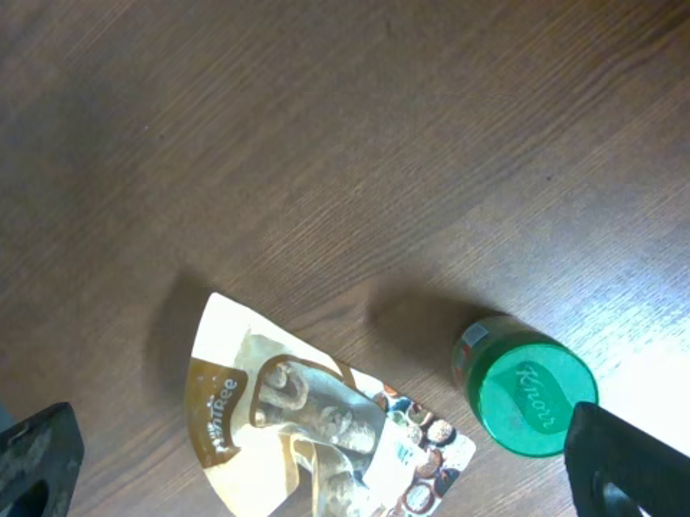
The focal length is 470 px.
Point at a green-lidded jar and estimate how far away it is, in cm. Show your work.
Location: (525, 379)
Opposite edges: (486, 428), (551, 337)
Apparent size = √((551 - 486)² + (428 - 337)²) = 112 px
Real size ≈ 6.2 cm
Depth = focal length × real size / apparent size = 470 × 6.2 / 112 = 26.0 cm
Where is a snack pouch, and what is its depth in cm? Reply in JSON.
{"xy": [285, 410], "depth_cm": 31.3}
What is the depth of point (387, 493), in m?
0.313
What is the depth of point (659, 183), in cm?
32.0
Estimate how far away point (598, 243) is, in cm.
32.6
